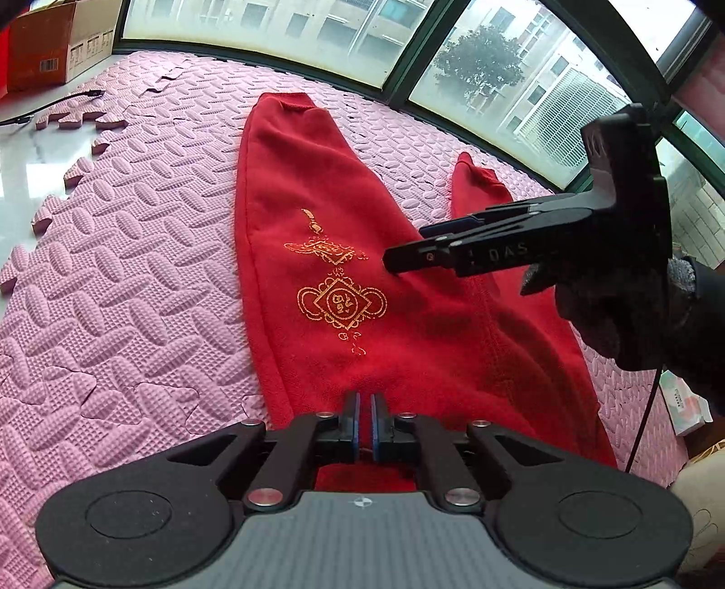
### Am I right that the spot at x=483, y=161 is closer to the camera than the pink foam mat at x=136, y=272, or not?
nope

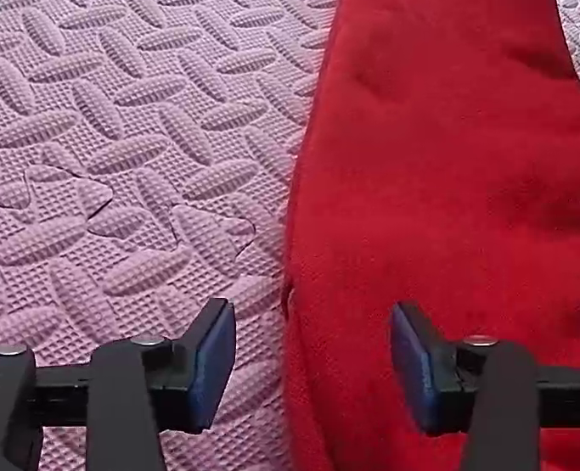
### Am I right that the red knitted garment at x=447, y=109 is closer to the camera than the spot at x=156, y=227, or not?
nope

